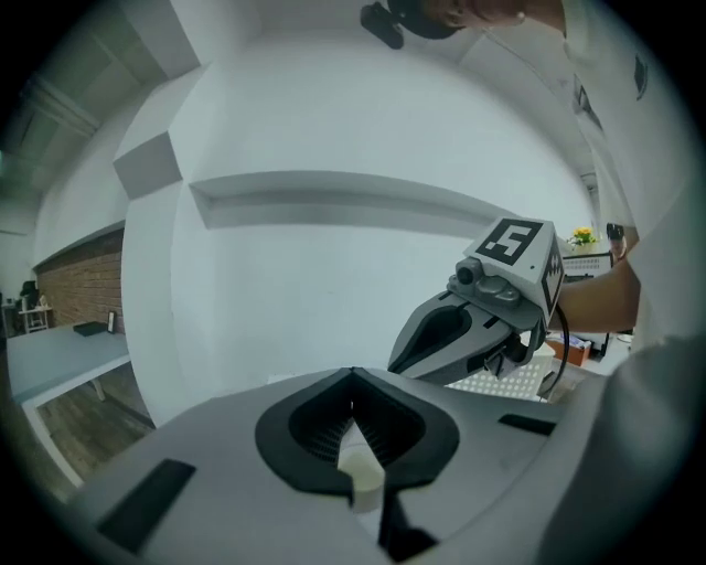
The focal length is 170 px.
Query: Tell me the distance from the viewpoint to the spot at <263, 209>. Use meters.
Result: 0.613 meters
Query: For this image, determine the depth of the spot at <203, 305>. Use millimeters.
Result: 582 millimeters
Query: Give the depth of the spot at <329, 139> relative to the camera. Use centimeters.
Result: 48.7 centimeters
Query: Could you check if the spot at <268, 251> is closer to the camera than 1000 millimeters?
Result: yep
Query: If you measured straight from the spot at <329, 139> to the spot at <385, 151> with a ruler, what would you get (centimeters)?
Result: 21.1 centimeters
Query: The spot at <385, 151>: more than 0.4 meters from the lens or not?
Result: yep
